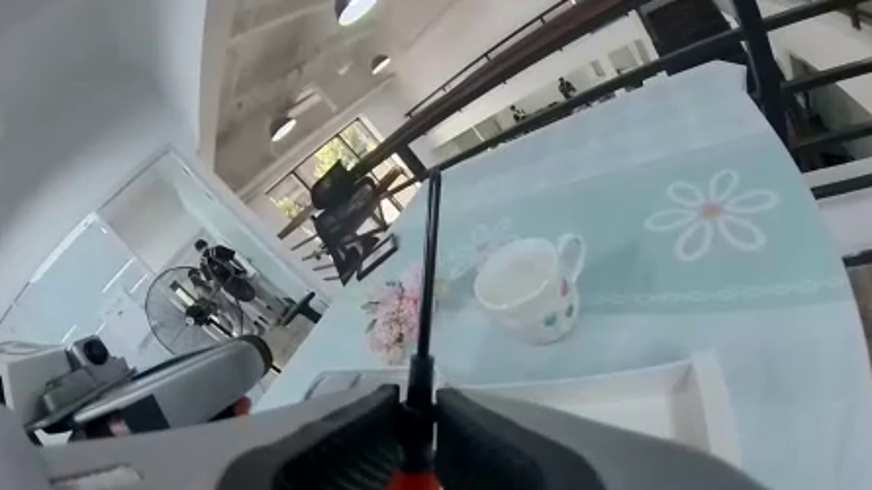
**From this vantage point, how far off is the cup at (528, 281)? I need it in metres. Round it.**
0.33 m

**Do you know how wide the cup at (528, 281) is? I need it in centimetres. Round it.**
11 cm

